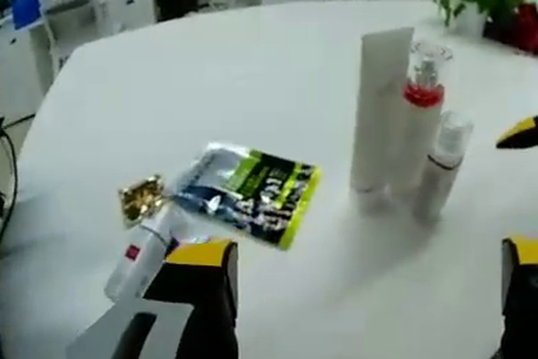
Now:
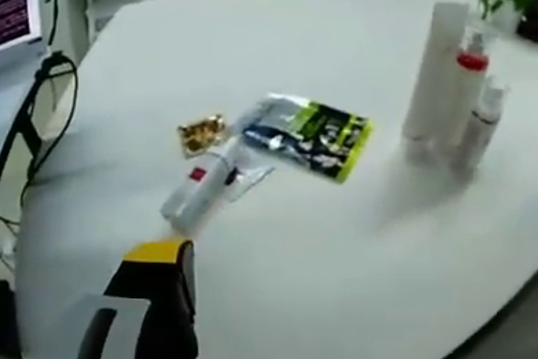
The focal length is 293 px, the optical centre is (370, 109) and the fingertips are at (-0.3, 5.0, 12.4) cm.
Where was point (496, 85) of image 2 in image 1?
[453, 125]
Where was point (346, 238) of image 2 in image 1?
[294, 313]
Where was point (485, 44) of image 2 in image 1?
[437, 73]
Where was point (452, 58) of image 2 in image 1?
[397, 96]
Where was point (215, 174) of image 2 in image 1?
[150, 250]
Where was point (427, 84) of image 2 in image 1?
[370, 130]
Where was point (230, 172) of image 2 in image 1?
[168, 245]
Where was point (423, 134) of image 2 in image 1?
[373, 184]
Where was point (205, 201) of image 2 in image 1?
[145, 279]
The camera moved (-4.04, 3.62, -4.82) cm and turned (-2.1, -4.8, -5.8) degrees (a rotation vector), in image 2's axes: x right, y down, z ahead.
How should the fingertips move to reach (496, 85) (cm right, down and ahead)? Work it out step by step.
Match in image 1: (453, 125)
Lens distortion: small
Without the rotation = (453, 125) rotated by (2.1, 4.8, 5.8) degrees = (478, 124)
Parallax in y = 124 - 85 = 39 px
Pixels from centre = 124 - 109 = 15 px
Depth = (focal length * move down - pixels from centre * move ahead) / parallax = (293 * 3.62 - 15 * (-4.82)) / 39 = (1060.66 - (-72.3)) / 39 = 1132.96 / 39 = 29.1 cm
Right of the camera ≈ 13.3 cm
Down from the camera ≈ -2.5 cm
Offset = (right, down, depth) - fingertips = (13.3, -2.5, 29.1) - (-0.3, 5.0, 12.4) = (13.6, -7.5, 16.7) cm
Would closing now pinch that exact spot? no
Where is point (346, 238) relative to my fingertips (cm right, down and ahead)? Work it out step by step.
Match in image 1: (294, 313)
Lens distortion: too large to triangulate
Estimated depth ≈ 24.9 cm
Right of the camera ≈ -2.3 cm
Down from the camera ≈ 11.8 cm
Offset = (right, down, depth) - fingertips = (-2.3, 11.8, 24.9) - (-0.3, 5.0, 12.4) = (-2.0, 6.8, 12.5) cm
Would closing now pinch that exact spot? no
